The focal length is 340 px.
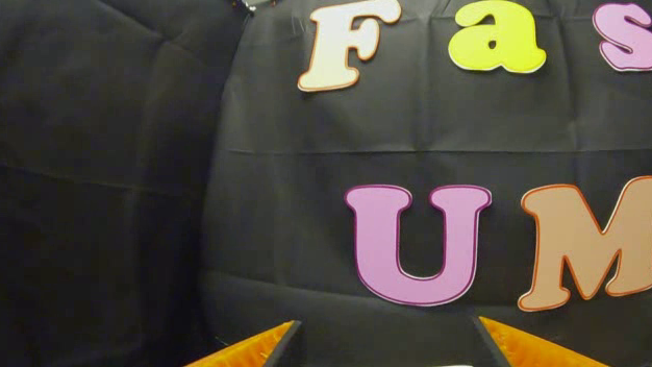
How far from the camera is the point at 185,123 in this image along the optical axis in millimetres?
736

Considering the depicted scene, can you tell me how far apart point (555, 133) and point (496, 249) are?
0.293 meters

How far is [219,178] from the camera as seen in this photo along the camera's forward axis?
847mm

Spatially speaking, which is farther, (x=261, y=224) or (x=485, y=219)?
(x=261, y=224)

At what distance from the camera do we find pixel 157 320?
622 millimetres

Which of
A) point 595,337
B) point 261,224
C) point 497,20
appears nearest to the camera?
point 595,337

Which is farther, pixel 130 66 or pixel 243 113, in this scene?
pixel 243 113

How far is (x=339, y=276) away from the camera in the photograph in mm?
721

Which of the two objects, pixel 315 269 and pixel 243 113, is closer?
pixel 315 269

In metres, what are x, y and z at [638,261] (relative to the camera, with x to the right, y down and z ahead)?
(0.614, 0.202, 0.424)

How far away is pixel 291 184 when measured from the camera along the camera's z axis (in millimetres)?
791

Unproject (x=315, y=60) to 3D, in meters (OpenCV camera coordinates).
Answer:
(-0.038, -0.355, 0.798)

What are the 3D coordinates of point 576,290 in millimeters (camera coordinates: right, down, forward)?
(487, 263, 492)

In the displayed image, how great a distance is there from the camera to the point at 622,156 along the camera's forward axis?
1.486 ft

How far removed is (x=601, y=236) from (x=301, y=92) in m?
0.786

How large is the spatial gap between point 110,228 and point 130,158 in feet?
0.521

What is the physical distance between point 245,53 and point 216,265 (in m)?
0.681

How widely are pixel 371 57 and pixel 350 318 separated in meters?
0.693

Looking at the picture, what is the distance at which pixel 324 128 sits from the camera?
2.513ft

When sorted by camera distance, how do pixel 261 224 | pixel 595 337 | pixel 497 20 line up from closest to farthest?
pixel 595 337
pixel 497 20
pixel 261 224

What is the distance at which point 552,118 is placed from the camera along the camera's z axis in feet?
1.749

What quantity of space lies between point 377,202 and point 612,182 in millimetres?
501

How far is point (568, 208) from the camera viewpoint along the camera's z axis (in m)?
0.506
